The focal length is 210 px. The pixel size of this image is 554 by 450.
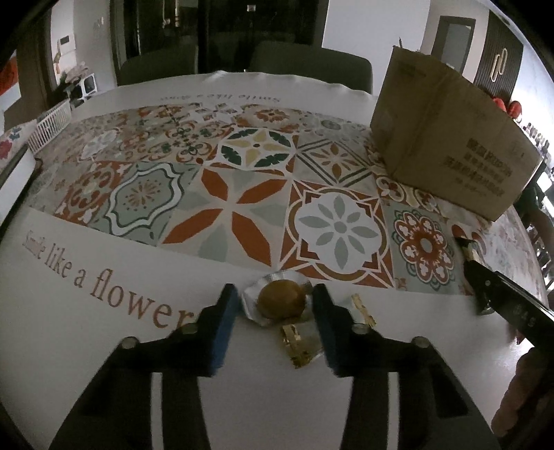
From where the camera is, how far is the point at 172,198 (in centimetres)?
16.9

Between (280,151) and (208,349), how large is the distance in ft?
0.670

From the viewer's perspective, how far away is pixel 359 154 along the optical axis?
0.235 meters

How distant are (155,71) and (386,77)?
71.6cm

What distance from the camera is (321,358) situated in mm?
106

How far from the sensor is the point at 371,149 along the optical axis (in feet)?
0.813

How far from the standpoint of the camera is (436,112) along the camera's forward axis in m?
0.127

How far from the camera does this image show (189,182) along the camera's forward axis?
0.182m

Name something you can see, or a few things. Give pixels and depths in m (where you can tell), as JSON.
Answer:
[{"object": "box", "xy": [447, 138]}, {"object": "round brown snack", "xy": [281, 300], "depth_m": 0.111}]

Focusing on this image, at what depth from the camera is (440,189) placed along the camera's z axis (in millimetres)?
194

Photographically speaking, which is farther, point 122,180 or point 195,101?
point 195,101

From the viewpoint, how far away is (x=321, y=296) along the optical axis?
0.104m

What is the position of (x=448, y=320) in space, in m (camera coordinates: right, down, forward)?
(0.141, 0.069, 0.119)

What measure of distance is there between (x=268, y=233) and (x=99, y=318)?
141 mm

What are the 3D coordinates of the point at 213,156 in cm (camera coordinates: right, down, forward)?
(-6.4, -8.3, 20.7)

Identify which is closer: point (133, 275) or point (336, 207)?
point (133, 275)

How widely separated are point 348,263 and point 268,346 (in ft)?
0.259
